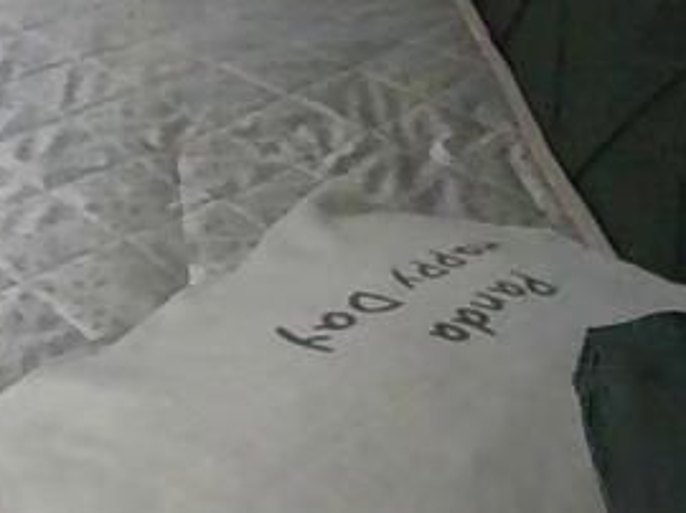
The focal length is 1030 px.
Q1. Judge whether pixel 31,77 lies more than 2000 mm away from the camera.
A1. No

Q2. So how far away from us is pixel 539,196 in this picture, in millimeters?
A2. 891 mm

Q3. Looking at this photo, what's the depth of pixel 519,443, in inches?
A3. 16.1 in

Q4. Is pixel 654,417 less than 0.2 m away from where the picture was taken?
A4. Yes

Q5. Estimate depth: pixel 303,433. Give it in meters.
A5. 0.394 m

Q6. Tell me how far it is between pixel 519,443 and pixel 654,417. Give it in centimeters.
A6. 32.0 cm

